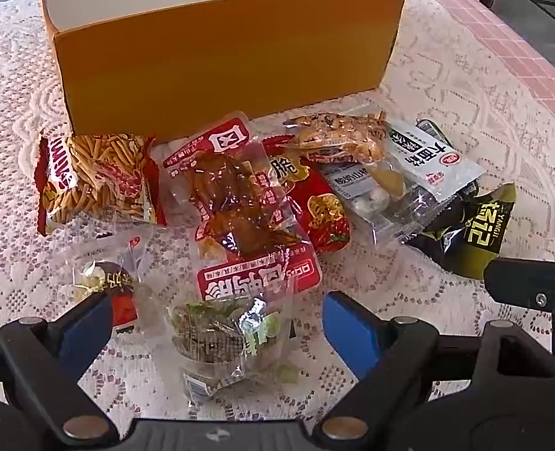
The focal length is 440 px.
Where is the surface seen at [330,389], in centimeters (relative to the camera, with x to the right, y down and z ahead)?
(3.2, 9.5, 24.2)

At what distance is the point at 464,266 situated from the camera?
29.3 centimetres

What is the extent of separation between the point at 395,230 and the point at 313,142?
0.087 m

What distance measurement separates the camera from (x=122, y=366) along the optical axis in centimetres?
23.1

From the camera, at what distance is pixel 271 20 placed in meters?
0.293

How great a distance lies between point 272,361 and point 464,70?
43.2 centimetres

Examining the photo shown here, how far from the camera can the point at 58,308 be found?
0.801ft

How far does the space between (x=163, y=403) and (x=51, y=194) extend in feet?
0.483

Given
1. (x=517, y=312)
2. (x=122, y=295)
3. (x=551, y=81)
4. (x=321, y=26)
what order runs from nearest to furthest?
(x=122, y=295)
(x=517, y=312)
(x=321, y=26)
(x=551, y=81)

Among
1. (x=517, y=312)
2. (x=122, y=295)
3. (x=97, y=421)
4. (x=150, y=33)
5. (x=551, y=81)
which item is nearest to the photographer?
(x=97, y=421)

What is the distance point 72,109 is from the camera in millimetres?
268

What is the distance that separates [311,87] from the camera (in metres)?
0.373

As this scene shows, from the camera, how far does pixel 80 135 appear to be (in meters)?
0.288

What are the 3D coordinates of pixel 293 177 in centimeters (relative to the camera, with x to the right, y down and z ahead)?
(1.1, -3.3, 30.0)

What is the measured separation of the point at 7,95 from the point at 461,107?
46.2 cm

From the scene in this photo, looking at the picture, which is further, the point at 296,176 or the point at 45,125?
the point at 45,125

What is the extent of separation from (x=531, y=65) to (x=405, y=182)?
422 millimetres

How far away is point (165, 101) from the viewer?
303mm

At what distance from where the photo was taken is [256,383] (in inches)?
9.39

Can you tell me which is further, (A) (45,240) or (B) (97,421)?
(A) (45,240)

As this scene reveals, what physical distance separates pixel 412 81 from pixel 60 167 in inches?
14.21

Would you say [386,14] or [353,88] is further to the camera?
[353,88]

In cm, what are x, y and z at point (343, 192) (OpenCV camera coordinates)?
(4.5, -2.2, 29.4)
